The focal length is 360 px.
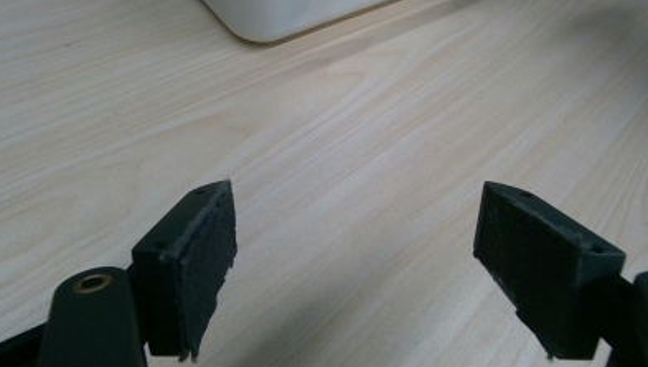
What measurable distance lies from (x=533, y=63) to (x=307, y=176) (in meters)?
0.193

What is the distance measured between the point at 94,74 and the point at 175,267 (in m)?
0.169

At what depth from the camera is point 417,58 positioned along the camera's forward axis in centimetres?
23.3

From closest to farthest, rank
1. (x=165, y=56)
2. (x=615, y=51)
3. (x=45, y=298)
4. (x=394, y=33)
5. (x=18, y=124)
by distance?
(x=45, y=298) < (x=18, y=124) < (x=165, y=56) < (x=394, y=33) < (x=615, y=51)

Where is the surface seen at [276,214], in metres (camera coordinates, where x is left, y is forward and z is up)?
(0.021, 0.161, -0.014)

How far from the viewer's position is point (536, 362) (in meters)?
0.145

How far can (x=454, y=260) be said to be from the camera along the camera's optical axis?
162 millimetres

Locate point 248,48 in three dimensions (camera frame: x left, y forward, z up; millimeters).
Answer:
(45, 213, 81)

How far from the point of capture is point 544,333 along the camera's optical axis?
7.6 cm

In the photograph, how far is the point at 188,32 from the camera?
212mm

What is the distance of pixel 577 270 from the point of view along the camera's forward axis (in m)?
0.067

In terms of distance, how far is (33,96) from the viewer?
173 millimetres

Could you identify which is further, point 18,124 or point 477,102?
point 477,102

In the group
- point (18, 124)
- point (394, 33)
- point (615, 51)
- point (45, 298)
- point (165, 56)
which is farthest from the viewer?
point (615, 51)

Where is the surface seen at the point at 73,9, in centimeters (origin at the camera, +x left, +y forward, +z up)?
(14.8, 20.8, 10.3)

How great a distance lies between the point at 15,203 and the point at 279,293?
115mm

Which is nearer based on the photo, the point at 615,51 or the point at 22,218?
the point at 22,218

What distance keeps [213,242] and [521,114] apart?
211 millimetres

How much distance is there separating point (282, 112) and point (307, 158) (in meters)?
0.032

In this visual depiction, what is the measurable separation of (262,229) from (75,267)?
7.3cm

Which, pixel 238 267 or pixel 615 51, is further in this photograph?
pixel 615 51

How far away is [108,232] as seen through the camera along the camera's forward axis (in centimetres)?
14.5

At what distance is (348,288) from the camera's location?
5.85 inches
